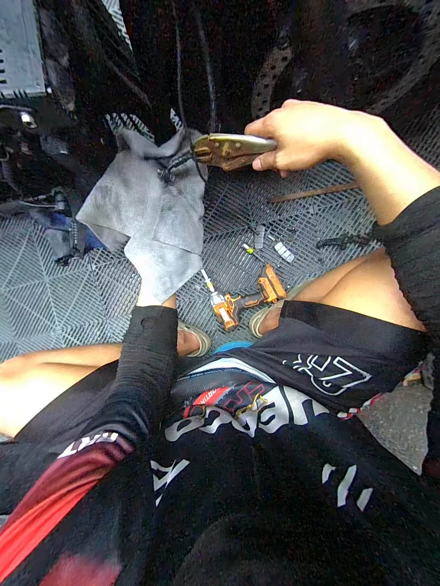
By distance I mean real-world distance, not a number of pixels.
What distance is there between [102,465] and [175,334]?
0.708 feet

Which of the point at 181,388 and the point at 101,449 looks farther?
the point at 181,388

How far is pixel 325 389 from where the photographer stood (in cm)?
33.0

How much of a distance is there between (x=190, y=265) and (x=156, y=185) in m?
0.148

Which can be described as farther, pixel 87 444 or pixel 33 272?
pixel 33 272

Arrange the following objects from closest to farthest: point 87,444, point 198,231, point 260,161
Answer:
1. point 87,444
2. point 260,161
3. point 198,231

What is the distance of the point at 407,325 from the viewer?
25.9cm

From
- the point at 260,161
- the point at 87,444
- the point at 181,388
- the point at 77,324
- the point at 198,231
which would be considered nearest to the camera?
the point at 87,444

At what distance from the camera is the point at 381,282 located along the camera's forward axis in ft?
0.919

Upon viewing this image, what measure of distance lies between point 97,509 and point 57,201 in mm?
516

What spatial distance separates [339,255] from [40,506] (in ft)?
2.551

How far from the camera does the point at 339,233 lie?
0.660 metres

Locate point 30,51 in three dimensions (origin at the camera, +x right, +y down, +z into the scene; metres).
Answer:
(-0.128, -0.164, 0.142)

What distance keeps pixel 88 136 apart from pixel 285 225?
1.779 ft

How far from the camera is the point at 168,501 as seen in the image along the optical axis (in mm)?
188

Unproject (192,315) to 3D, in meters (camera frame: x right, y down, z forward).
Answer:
(-0.097, 0.078, 0.728)

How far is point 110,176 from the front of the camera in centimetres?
36.2

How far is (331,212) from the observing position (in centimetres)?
65.6

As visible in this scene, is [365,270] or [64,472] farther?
[365,270]

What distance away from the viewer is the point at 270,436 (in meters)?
0.249

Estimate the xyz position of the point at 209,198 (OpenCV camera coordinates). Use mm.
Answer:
(-34, -306, 681)

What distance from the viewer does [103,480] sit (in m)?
0.192

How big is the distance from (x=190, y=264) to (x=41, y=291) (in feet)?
2.316
